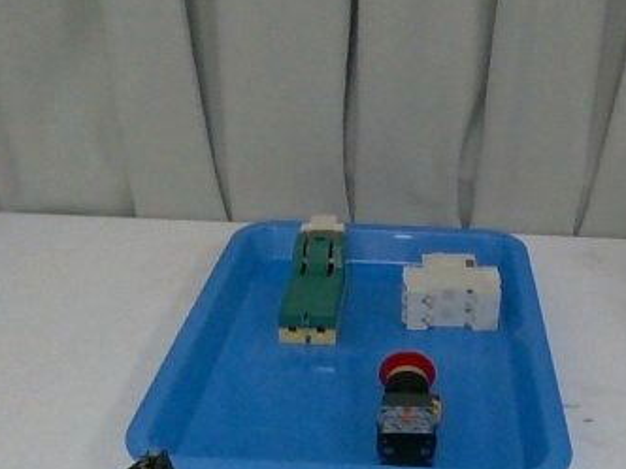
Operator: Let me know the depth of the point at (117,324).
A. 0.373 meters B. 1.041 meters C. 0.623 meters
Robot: C
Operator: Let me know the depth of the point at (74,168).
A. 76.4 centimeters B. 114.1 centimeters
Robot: A
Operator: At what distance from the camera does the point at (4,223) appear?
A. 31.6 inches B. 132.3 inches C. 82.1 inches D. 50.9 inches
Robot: A
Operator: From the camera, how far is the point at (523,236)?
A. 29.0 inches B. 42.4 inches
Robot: A
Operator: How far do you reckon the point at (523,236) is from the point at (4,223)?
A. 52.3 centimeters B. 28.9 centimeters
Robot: A
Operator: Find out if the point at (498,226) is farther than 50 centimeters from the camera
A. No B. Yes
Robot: B
